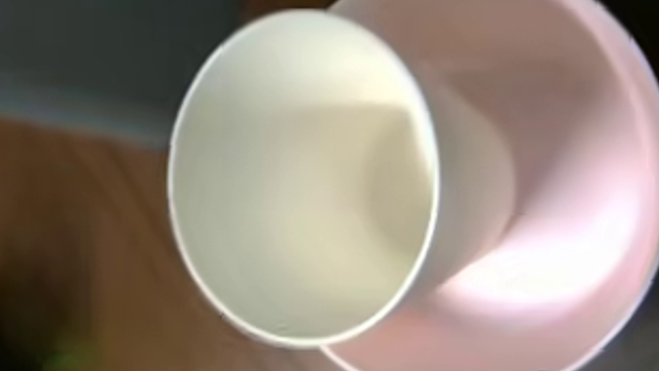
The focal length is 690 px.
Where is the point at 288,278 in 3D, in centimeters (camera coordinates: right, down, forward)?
(-1.0, 2.5, 18.4)

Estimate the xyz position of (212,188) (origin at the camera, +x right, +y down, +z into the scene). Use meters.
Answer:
(-0.031, 0.001, 0.184)

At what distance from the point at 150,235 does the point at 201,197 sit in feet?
0.428

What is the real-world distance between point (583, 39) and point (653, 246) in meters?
0.055

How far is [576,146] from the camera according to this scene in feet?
0.646

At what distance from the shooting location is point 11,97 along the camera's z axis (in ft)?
0.761

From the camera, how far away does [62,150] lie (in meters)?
0.334

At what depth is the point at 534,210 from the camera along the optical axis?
0.673 feet

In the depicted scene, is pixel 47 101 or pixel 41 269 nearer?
pixel 47 101

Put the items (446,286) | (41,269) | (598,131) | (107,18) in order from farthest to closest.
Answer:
(41,269) → (107,18) → (446,286) → (598,131)

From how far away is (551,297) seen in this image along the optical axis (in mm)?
199

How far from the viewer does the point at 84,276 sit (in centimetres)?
32.3

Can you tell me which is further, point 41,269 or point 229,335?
point 41,269

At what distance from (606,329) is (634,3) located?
0.100 metres

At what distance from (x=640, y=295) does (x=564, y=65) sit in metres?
0.067

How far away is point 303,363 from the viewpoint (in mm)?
261

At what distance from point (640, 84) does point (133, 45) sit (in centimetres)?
17.4

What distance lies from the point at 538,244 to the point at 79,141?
0.725 ft

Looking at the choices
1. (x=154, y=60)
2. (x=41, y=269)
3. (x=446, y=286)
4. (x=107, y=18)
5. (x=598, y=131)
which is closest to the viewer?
(x=598, y=131)

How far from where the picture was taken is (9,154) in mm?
353

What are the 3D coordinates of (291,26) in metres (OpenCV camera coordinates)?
(-0.009, -0.037, 0.163)

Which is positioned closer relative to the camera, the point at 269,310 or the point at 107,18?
the point at 269,310

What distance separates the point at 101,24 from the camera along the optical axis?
0.788 ft
